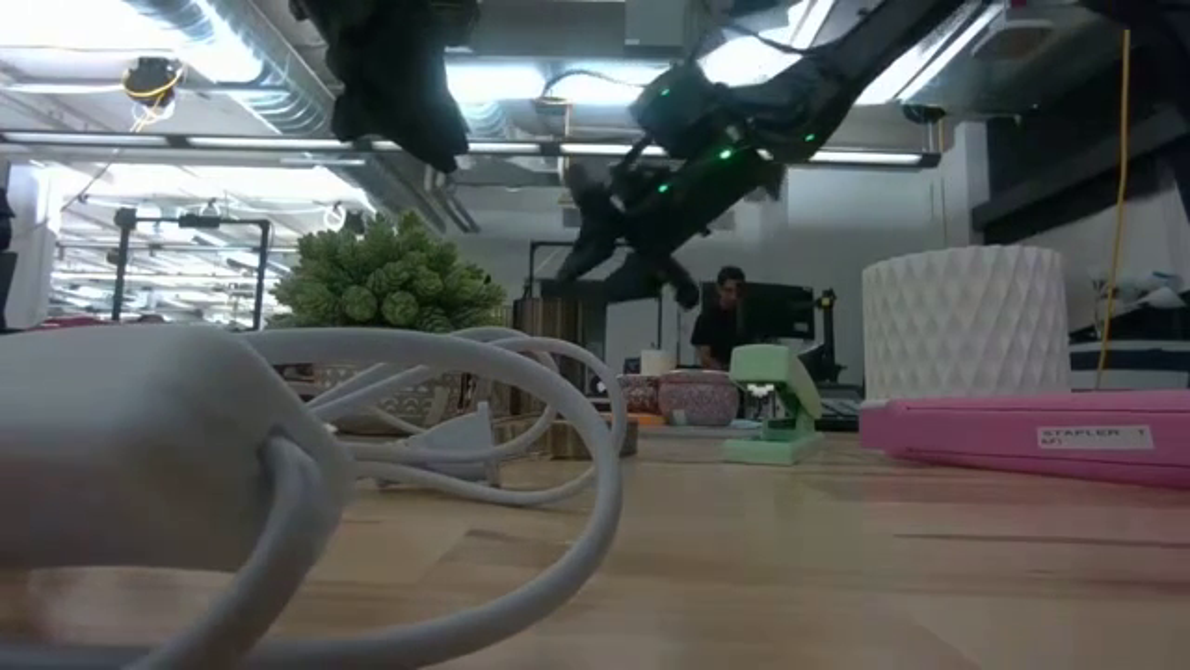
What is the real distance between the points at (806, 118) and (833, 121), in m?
0.04
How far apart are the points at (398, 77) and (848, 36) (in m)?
0.35
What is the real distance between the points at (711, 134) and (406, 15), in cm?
28.3
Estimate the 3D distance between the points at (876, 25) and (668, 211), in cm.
21.5
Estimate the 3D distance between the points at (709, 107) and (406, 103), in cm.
27.0
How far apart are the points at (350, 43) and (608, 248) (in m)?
0.25
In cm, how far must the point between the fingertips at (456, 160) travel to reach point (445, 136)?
2.3
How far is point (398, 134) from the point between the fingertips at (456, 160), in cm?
4.4
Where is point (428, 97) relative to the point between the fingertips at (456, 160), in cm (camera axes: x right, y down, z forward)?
-1.1, -3.2, -2.8
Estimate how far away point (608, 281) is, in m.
0.60
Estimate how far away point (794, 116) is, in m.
0.48
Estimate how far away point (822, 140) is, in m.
0.52
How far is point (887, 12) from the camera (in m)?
0.48
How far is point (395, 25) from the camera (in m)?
0.36
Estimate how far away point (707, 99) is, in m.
0.54
